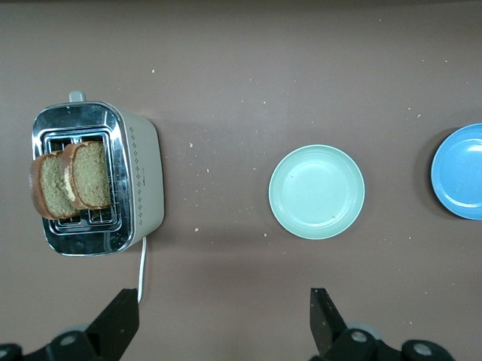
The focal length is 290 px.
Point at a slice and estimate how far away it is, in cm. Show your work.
Location: (53, 204)
Edge pixels: (41, 155), (58, 218)
Apparent size = sqrt((58 - 41)^2 + (218 - 155)^2) = 65 px
Real size: about 9.7 cm
Depth = focal length * real size / apparent size = 290 * 9.7 / 65 = 43.3 cm
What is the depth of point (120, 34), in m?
0.623
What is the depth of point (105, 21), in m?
0.622
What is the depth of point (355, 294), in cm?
64.2
